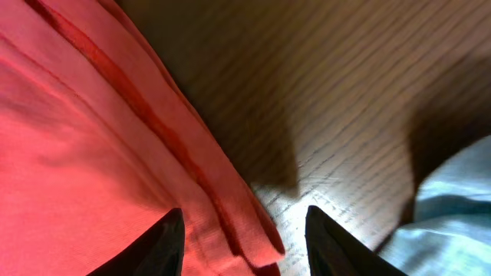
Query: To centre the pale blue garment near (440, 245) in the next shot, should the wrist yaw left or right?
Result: right
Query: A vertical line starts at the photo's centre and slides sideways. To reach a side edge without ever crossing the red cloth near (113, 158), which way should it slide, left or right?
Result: right
